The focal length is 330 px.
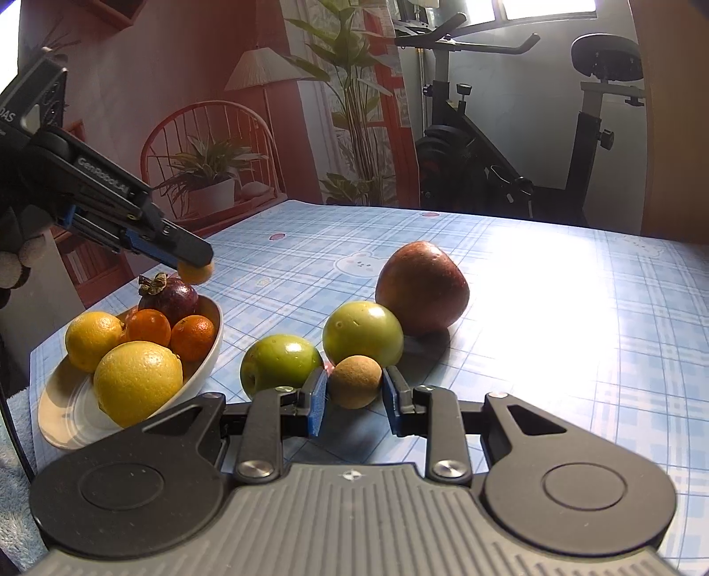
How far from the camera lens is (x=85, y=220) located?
17.6cm

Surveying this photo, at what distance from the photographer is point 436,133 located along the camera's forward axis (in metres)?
1.07

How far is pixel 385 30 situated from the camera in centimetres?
85.6

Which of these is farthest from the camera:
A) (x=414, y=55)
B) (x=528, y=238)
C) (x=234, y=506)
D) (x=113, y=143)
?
(x=414, y=55)

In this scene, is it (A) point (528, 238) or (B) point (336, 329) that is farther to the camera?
(A) point (528, 238)

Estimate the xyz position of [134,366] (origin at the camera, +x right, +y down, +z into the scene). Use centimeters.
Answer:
(-12.7, 4.3, 16.1)

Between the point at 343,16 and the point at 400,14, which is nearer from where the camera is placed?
the point at 343,16

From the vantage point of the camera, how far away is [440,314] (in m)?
0.20

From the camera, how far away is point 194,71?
0.69 m

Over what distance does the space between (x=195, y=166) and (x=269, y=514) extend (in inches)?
37.63

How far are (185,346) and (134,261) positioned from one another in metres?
0.78

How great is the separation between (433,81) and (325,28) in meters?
0.43

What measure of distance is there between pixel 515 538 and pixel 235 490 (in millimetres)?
49

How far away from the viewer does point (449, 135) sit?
1024 millimetres

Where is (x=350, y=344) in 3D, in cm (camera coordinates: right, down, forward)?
(-0.1, 2.7, 17.3)

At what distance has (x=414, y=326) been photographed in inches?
7.99

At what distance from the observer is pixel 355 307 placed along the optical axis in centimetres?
18.4

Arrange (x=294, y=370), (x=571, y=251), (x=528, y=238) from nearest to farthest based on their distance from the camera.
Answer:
1. (x=294, y=370)
2. (x=571, y=251)
3. (x=528, y=238)

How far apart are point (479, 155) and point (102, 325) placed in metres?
1.09

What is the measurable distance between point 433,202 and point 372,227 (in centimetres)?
88.0

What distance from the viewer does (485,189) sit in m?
1.02

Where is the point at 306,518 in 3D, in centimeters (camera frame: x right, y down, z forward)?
(-0.7, 3.6, 4.4)

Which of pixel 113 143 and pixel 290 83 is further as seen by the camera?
pixel 290 83
